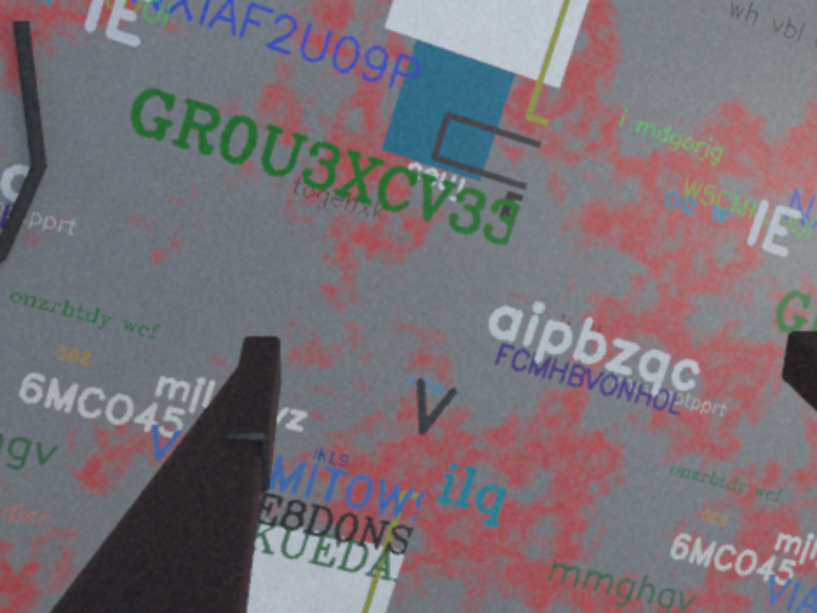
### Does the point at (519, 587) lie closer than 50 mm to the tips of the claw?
No

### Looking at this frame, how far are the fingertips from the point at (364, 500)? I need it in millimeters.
About 94 mm

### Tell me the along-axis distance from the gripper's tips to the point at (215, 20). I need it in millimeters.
About 75 mm

